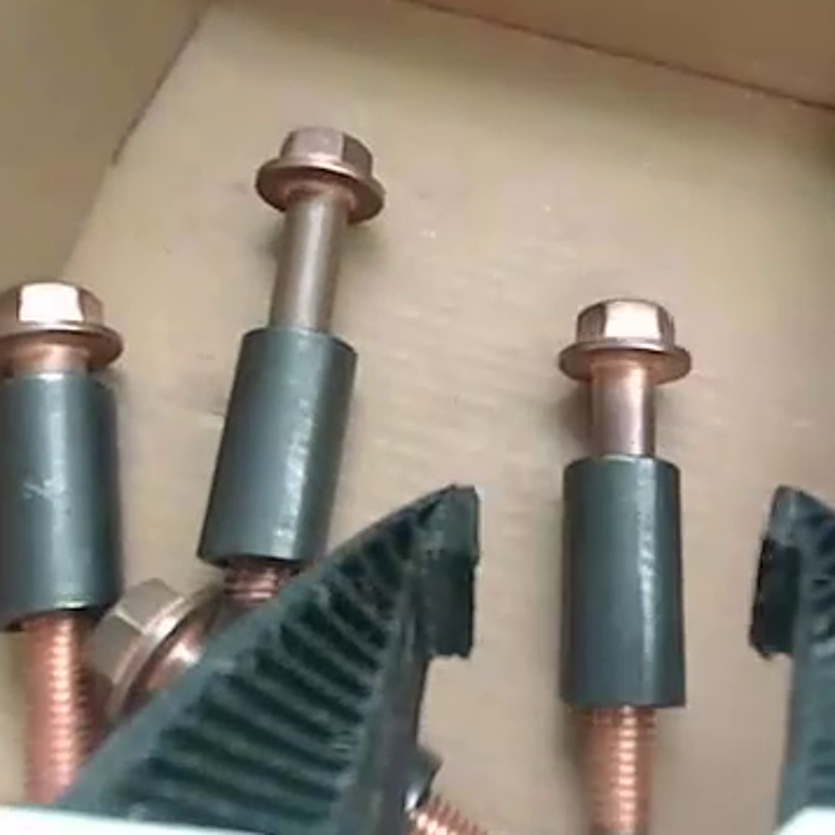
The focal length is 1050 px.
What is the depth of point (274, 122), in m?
0.188
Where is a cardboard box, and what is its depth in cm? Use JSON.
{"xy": [770, 104], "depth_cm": 19.6}
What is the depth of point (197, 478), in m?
0.164
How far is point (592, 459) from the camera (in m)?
0.153
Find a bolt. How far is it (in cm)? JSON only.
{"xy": [319, 181], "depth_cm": 16.9}
